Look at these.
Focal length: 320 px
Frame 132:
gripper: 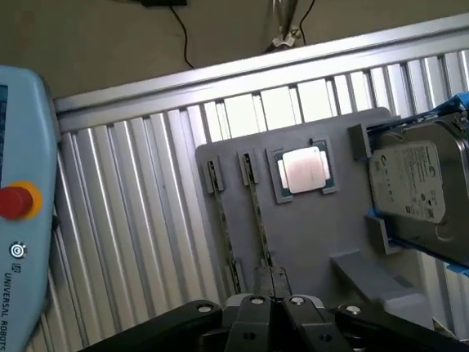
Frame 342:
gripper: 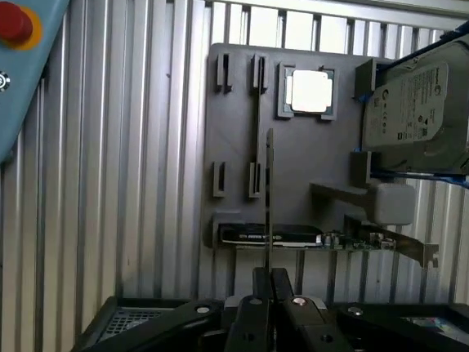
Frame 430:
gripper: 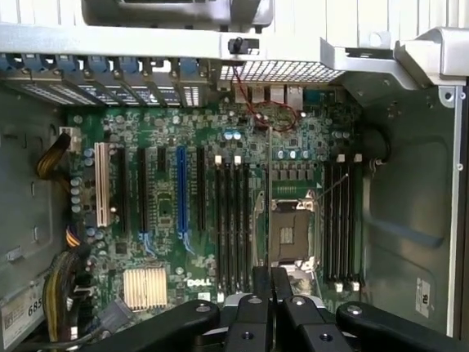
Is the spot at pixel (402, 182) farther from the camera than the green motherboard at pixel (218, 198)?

No.

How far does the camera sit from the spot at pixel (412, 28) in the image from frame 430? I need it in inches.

15.5 inches.

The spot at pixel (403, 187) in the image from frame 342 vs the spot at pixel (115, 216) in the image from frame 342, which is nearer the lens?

The spot at pixel (403, 187) in the image from frame 342.

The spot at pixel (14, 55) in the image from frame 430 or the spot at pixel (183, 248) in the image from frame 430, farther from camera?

The spot at pixel (183, 248) in the image from frame 430.

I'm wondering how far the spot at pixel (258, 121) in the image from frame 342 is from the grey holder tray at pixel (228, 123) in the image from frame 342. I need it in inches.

1.2 inches.

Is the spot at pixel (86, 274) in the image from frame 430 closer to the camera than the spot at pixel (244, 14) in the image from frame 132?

Yes.

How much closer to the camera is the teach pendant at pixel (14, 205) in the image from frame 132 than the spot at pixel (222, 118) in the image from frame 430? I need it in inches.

2.5 inches.

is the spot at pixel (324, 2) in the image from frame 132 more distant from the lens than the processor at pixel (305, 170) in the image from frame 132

Yes.

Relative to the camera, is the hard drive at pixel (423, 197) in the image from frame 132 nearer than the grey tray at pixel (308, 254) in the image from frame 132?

Yes.

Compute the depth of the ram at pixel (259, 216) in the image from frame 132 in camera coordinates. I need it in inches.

13.1 inches.

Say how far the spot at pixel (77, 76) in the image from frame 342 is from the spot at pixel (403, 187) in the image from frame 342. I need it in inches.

12.5 inches.

